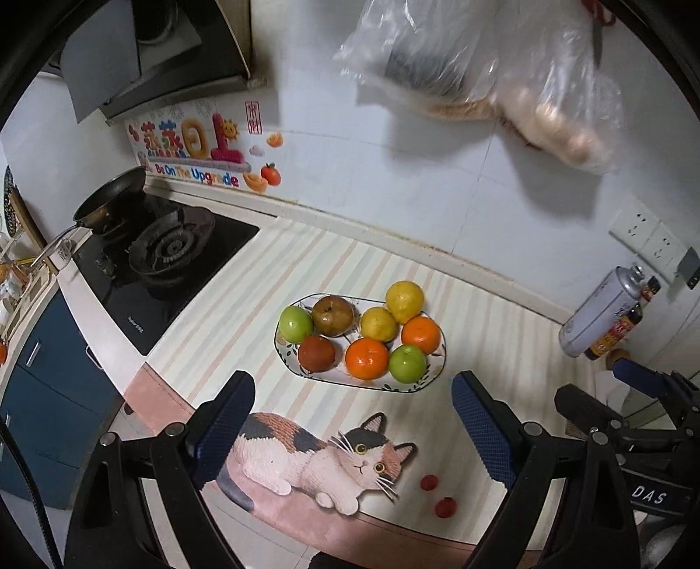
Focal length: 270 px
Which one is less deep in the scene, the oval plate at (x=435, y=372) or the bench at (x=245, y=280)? the oval plate
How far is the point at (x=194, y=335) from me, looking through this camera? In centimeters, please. roughly 43.6 centimeters
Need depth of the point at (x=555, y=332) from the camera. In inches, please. roughly 18.2 inches
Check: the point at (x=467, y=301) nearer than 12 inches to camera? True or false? false
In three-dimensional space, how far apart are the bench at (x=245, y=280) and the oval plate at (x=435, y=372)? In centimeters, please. roughly 39.9 centimeters
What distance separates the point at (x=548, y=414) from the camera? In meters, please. roughly 0.358 meters
